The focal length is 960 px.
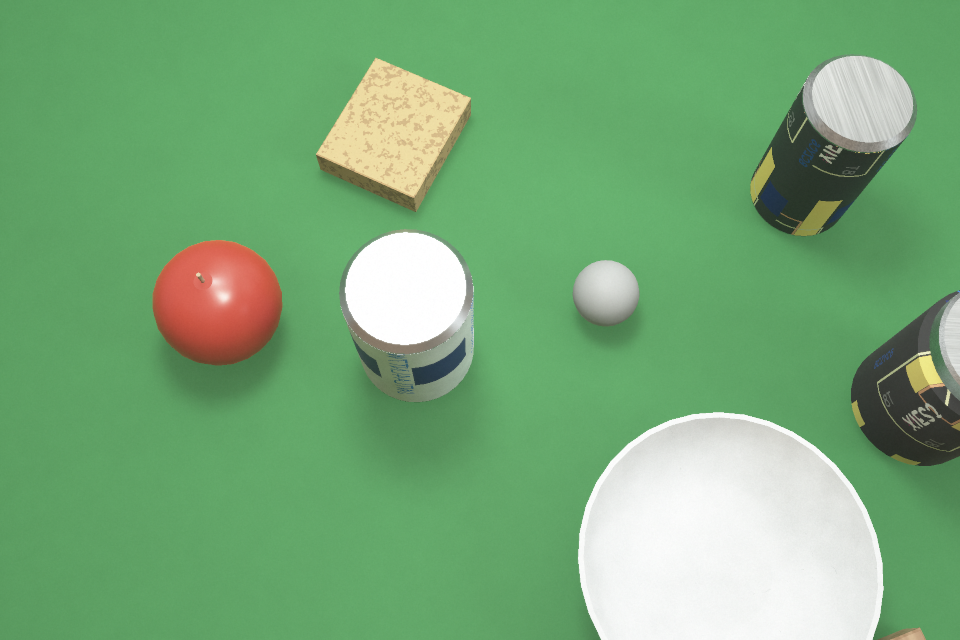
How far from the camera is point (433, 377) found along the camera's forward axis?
1.859 ft

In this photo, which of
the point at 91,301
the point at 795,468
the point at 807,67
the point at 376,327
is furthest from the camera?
the point at 807,67

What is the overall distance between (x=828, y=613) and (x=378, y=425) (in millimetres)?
291

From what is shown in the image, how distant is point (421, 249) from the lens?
0.532 meters

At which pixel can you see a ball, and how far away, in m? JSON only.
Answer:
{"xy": [606, 293], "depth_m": 0.597}

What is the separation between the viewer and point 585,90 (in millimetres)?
695

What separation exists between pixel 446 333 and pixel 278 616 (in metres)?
0.205

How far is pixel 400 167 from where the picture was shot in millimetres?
647

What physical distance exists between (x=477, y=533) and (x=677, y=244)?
9.35 inches

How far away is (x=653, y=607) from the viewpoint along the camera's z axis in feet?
1.865

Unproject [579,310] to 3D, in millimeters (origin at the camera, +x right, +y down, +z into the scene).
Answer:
(64, -6, 614)

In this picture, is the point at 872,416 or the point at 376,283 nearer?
the point at 376,283

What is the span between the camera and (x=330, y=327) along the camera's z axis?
2.075ft

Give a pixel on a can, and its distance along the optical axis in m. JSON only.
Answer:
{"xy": [832, 143], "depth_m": 0.547}

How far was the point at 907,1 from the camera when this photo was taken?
722 mm

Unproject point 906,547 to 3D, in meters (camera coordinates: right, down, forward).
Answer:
(0.261, 0.139, 0.586)

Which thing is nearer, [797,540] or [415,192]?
[797,540]

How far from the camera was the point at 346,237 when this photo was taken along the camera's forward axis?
65.4 centimetres

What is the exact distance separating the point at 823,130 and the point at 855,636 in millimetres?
285
